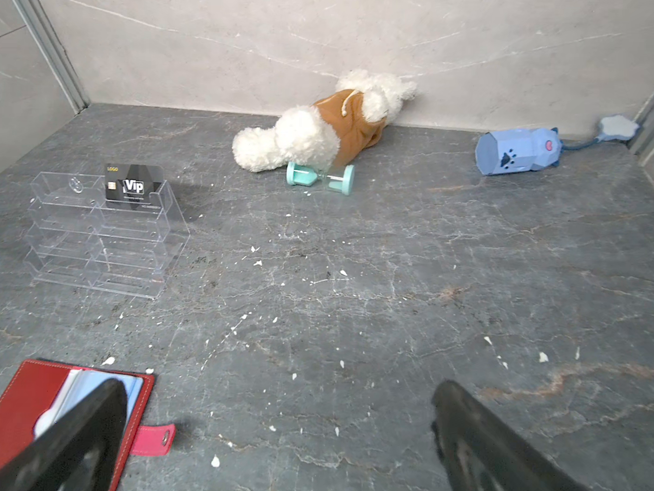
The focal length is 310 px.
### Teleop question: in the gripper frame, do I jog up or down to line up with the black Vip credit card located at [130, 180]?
down

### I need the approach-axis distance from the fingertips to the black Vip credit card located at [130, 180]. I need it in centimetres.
32.0

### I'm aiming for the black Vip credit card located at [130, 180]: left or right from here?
left

